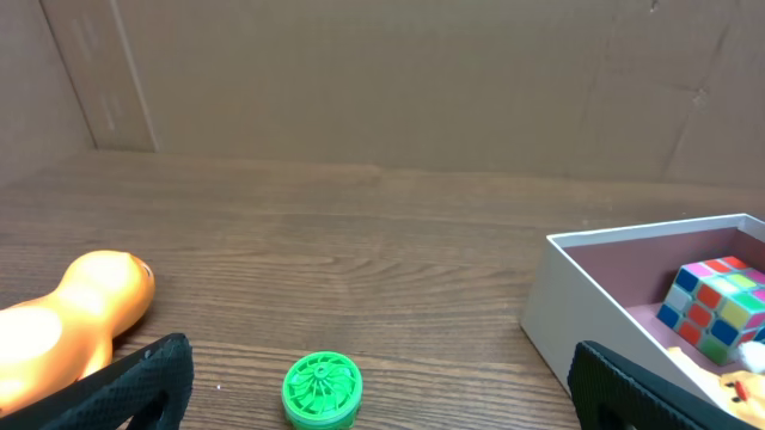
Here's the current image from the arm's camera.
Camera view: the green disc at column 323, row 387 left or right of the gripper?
Left.
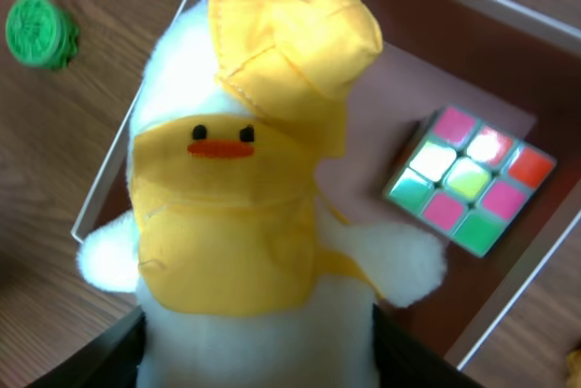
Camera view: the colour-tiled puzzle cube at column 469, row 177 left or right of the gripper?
Right.
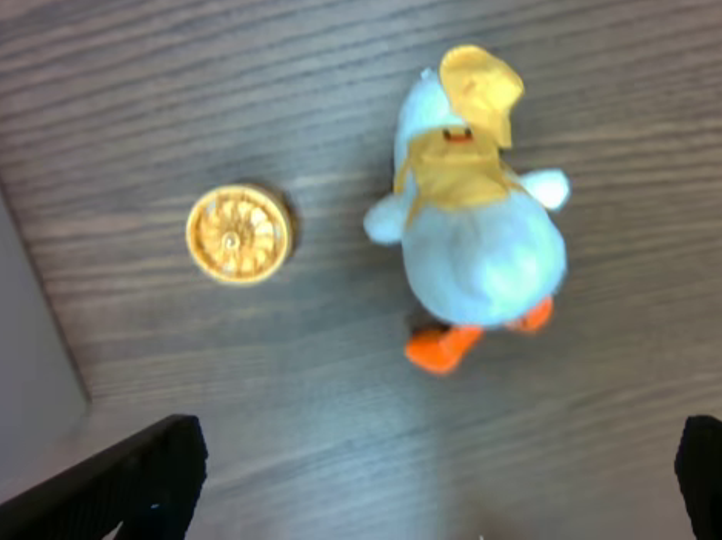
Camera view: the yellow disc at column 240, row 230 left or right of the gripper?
Left.
